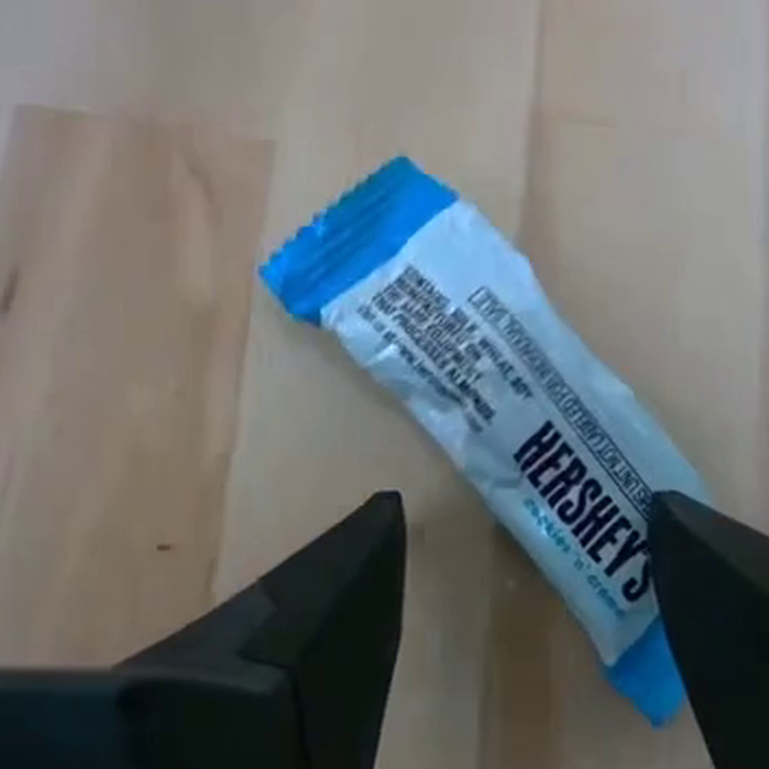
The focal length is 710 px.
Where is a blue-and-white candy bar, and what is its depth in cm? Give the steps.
Pixel: (493, 425)
Opposite edges: (473, 485), (607, 367)
Span in the image = sqrt((607 - 473)^2 + (485 - 367)^2) = 179 px
Physical span: about 2.8 cm
Depth = focal length * physical span / span in the image = 710 * 2.8 / 179 = 11.1 cm
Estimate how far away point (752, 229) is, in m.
0.13
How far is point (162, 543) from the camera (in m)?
0.11
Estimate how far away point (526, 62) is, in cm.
12.9
